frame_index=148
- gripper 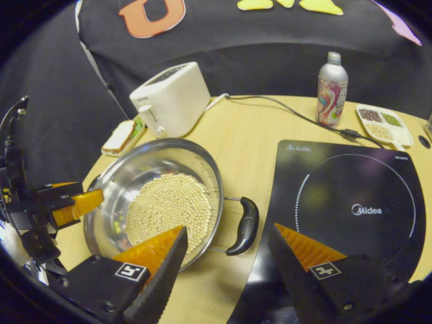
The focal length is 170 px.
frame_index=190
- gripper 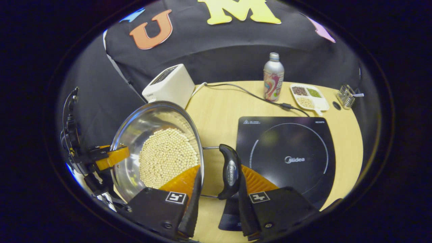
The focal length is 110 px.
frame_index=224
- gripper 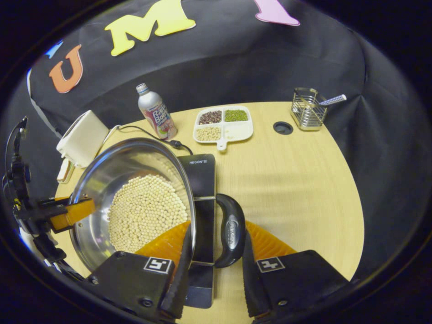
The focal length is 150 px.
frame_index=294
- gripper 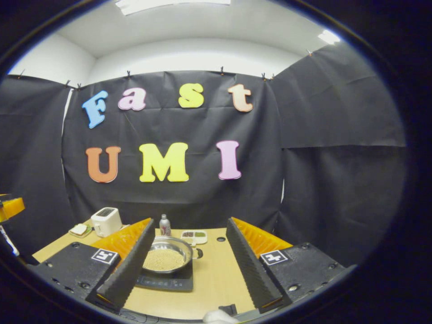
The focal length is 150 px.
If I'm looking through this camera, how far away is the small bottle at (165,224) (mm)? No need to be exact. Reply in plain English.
The estimated depth of the small bottle at (165,224) from the camera is 694 millimetres.
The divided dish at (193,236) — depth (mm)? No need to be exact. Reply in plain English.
From the lens, the divided dish at (193,236) is about 762 millimetres away.
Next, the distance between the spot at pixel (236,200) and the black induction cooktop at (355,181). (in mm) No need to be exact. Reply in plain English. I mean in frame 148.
The black induction cooktop at (355,181) lies at a distance from the spot at pixel (236,200) of about 187 millimetres.
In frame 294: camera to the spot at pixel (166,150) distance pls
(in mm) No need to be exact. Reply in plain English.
The scene depth at the spot at pixel (166,150) is 984 millimetres.
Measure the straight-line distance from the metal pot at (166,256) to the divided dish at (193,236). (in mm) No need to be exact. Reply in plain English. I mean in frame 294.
The 3D distance between the metal pot at (166,256) and the divided dish at (193,236) comes to 290 millimetres.
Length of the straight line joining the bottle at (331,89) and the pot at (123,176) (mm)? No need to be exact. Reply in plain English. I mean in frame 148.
The bottle at (331,89) and the pot at (123,176) sit about 457 millimetres from each other.
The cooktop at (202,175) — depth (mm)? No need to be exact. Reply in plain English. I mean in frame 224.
The cooktop at (202,175) is at a depth of 247 millimetres.
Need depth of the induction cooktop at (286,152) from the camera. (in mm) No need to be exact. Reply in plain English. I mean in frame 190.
Measured from the camera, the induction cooktop at (286,152) is 195 millimetres away.
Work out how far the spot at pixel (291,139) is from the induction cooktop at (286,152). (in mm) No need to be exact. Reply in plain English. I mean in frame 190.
From the spot at pixel (291,139) to the induction cooktop at (286,152) it is 39 millimetres.
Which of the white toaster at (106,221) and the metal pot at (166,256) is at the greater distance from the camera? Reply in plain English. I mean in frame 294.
Out of the white toaster at (106,221) and the metal pot at (166,256), the one further from the camera is the white toaster.
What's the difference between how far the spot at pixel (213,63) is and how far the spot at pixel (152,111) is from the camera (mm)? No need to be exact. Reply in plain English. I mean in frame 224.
Depth-wise, the spot at pixel (213,63) exceeds the spot at pixel (152,111) by 83 millimetres.
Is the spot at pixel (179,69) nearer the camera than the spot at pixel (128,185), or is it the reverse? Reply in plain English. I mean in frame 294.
Checking the spot at pixel (179,69) against the spot at pixel (128,185), the one with less depth is the spot at pixel (128,185).
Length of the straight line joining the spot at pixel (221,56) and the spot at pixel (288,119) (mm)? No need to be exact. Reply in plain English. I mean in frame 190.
As the crow flies, the spot at pixel (221,56) to the spot at pixel (288,119) is 459 millimetres.
